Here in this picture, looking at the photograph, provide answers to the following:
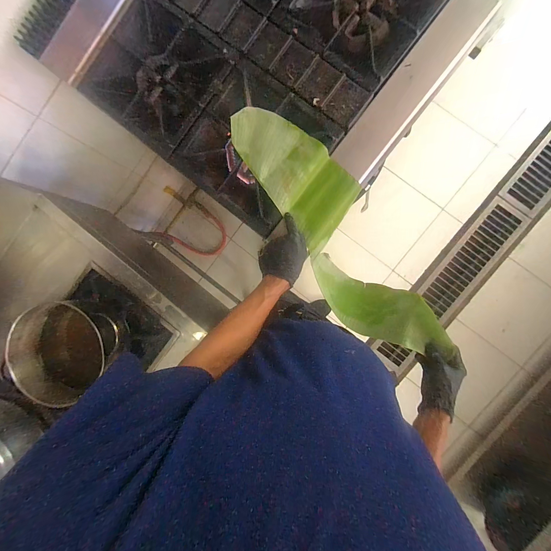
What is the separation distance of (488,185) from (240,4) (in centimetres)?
140.6

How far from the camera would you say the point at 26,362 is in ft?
2.252

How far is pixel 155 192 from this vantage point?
1.374m

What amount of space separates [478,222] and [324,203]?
1203 mm

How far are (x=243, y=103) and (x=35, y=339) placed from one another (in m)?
0.789

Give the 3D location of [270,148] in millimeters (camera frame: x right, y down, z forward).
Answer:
(-11, -288, 614)

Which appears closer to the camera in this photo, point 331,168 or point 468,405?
point 331,168

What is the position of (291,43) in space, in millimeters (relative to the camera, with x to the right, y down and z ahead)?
(36, -523, 612)

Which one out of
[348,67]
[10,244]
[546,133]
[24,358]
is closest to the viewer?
[348,67]

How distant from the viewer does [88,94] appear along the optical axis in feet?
2.198

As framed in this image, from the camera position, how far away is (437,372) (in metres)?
0.538

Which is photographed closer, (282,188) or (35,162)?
(282,188)

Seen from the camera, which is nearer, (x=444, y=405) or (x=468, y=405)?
(x=444, y=405)

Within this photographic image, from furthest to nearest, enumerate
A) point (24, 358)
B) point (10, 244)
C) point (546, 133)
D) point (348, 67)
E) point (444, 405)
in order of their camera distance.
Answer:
point (546, 133)
point (10, 244)
point (24, 358)
point (348, 67)
point (444, 405)

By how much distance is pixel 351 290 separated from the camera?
2.728 feet

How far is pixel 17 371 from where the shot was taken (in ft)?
2.195

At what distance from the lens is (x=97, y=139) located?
970mm

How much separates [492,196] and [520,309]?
580mm

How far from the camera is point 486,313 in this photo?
1.391m

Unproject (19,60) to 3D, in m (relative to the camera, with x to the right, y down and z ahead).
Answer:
(-0.632, -0.531, 0.668)

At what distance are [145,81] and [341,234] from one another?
1044 mm

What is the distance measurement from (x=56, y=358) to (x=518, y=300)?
75.38 inches

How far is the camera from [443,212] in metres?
1.385
